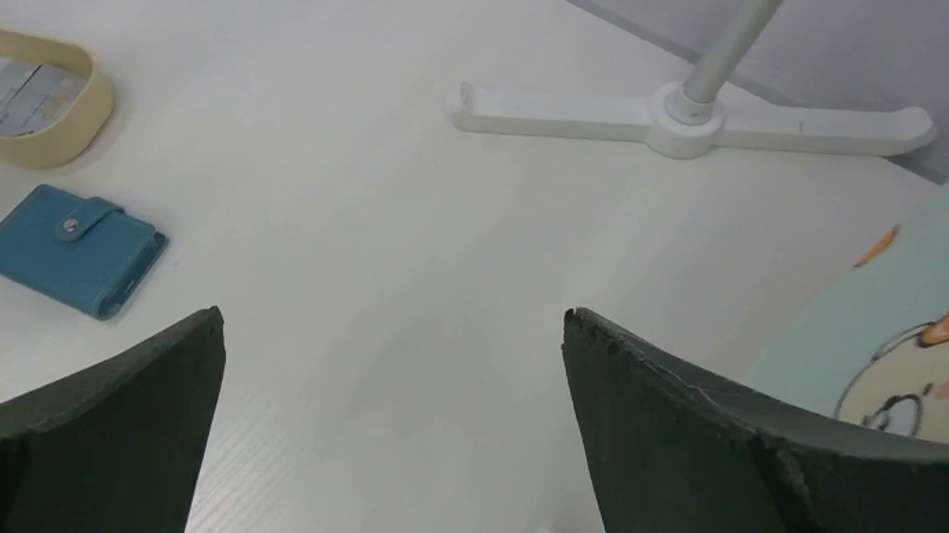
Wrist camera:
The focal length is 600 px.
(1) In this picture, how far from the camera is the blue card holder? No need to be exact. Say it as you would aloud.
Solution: sixteen inches
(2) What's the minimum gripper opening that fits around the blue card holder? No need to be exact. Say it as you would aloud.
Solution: three inches
